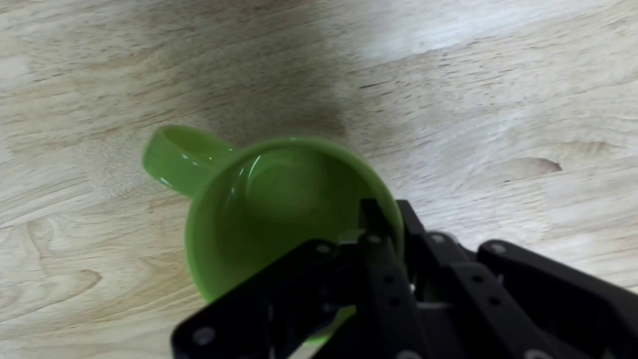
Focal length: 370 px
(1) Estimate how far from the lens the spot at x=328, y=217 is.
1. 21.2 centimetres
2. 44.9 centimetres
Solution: 1. 21.2 centimetres
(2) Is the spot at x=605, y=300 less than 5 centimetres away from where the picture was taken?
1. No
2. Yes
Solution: 1. No
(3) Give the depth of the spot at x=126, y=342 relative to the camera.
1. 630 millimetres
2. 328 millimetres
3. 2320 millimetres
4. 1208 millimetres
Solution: 2. 328 millimetres
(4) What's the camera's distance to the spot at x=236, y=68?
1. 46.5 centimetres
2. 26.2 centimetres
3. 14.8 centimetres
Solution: 2. 26.2 centimetres
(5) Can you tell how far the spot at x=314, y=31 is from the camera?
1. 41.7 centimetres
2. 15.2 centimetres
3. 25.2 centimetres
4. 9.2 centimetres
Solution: 3. 25.2 centimetres
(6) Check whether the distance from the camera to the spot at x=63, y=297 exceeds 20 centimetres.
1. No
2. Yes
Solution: 2. Yes
